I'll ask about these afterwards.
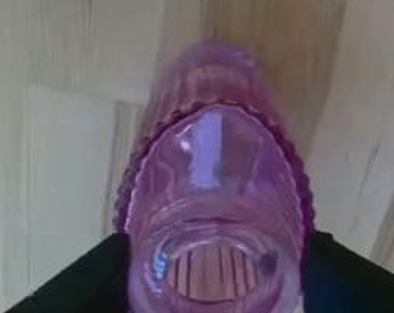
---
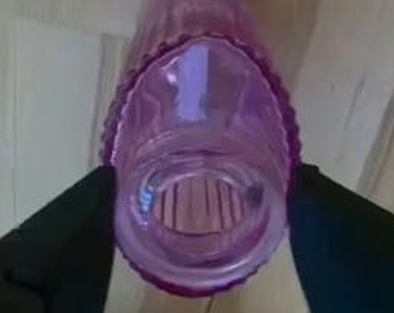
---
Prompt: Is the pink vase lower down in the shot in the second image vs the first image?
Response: No

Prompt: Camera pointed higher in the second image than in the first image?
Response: No

